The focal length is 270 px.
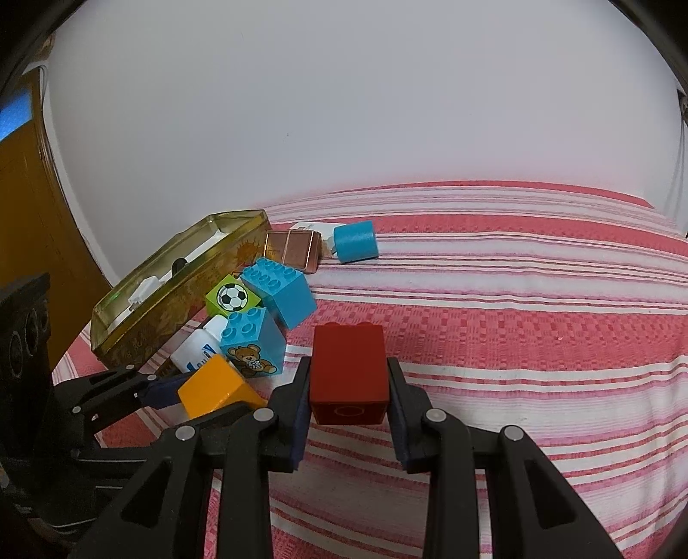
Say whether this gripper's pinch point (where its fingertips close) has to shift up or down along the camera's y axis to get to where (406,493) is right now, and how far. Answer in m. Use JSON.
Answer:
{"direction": "down", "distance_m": 0.061}

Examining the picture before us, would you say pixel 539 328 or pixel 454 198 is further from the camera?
pixel 454 198

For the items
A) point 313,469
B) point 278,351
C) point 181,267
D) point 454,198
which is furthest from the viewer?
point 454,198

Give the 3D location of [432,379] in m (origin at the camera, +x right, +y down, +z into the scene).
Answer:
(0.053, 0.052, 0.151)

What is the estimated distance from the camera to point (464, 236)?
26.3cm

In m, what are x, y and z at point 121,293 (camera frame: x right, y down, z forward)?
(-0.381, -0.004, 0.333)

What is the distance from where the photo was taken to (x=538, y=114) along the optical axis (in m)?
0.267

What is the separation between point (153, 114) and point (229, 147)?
307 mm

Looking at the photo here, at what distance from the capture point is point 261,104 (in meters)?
0.404

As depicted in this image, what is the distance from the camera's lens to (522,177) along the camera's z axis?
35.7 cm

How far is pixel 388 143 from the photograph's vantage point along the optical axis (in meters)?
0.405

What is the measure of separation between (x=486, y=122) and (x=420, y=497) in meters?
0.479

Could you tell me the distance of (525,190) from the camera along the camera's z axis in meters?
0.328

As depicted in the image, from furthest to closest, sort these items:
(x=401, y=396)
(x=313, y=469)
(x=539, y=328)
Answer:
1. (x=539, y=328)
2. (x=313, y=469)
3. (x=401, y=396)

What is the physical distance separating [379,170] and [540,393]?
1.435 feet

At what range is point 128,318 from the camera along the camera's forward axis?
0.212m

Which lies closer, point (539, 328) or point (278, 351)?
point (539, 328)

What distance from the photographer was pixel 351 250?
0.858ft

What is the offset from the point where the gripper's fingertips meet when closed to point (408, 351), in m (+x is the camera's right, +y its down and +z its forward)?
(0.042, 0.001, 0.045)

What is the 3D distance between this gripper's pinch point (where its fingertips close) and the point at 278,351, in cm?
8.5

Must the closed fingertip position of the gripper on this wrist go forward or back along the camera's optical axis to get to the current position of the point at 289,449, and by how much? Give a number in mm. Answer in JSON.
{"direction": "back", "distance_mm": 62}

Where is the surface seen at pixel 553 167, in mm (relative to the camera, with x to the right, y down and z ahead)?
(363, -224, 315)

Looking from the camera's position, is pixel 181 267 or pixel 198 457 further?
pixel 181 267

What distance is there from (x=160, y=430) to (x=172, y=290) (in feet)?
0.501

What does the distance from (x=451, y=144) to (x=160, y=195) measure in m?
0.822

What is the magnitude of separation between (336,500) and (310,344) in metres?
0.120

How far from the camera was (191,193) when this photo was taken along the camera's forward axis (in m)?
0.613
